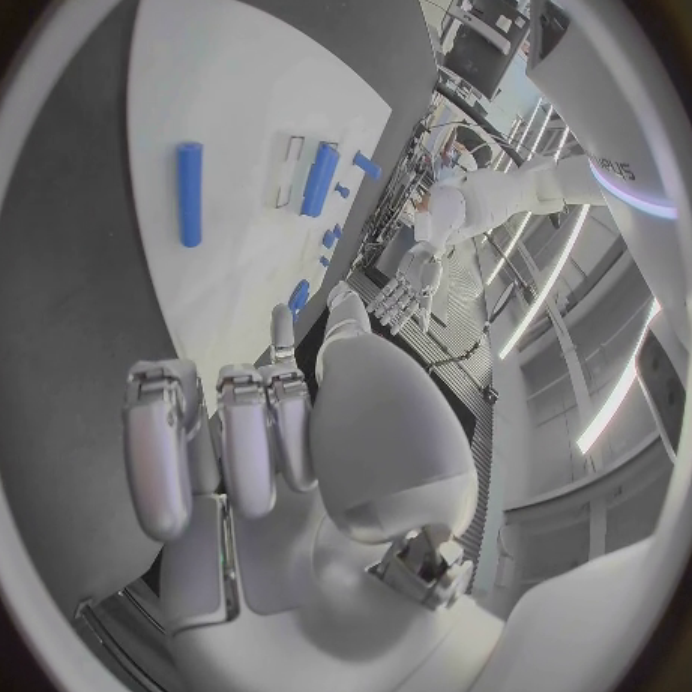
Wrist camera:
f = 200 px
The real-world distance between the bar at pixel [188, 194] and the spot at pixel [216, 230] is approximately 4.9 cm.
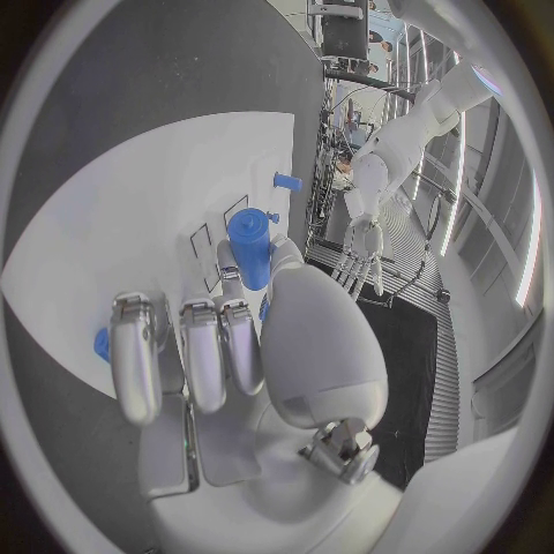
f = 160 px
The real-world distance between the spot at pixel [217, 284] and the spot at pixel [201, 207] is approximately 7.2 cm.
